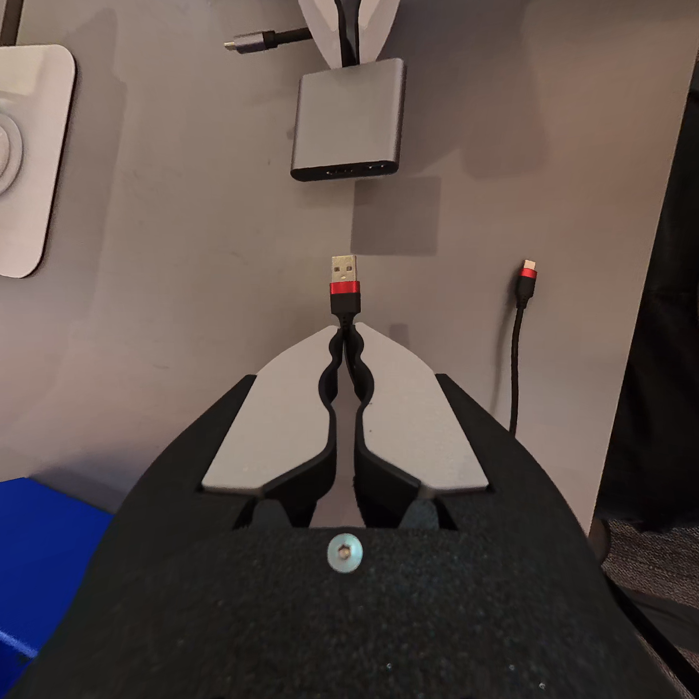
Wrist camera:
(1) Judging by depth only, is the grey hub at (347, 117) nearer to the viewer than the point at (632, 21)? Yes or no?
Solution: yes
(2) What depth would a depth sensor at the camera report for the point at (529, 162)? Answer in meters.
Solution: 0.192 metres
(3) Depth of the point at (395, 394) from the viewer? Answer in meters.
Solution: 0.087 metres
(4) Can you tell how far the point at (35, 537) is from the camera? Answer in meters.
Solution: 0.206 metres
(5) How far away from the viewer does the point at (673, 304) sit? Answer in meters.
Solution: 0.294 metres
